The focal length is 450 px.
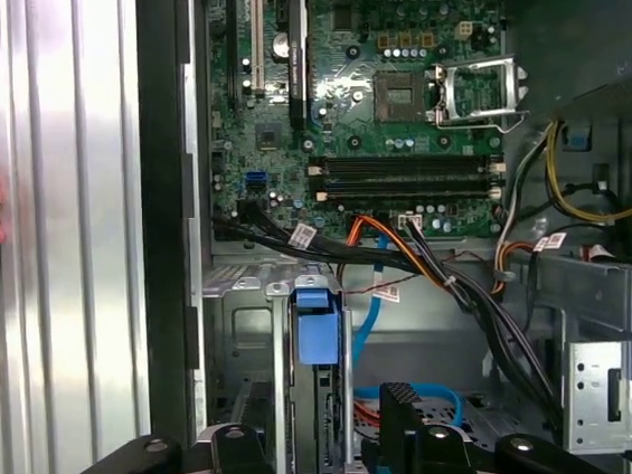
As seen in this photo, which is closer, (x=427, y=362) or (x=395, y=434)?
(x=395, y=434)

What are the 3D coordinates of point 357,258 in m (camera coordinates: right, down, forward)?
(0.029, 0.015, 0.318)

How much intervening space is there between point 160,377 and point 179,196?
3.53 inches

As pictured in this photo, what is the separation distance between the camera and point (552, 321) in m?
0.339

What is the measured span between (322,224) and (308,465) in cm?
18.3

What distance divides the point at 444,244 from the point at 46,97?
0.370 meters

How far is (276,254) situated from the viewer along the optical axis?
1.241 ft

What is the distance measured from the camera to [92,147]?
380mm

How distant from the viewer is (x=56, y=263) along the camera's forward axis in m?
0.383

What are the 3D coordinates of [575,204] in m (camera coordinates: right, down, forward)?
(0.227, -0.029, 0.393)

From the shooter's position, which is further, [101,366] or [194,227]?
[101,366]

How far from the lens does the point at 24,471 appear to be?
0.390 metres

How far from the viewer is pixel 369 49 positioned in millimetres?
369

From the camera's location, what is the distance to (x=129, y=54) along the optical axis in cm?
37.7

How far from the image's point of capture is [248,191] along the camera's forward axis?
0.367 metres

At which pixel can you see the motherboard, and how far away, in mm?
(392, 91), 371 mm

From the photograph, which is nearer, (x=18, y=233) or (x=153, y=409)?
(x=153, y=409)

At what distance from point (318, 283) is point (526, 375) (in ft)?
0.490

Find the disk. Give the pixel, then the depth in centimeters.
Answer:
[314,410], 24.3 centimeters
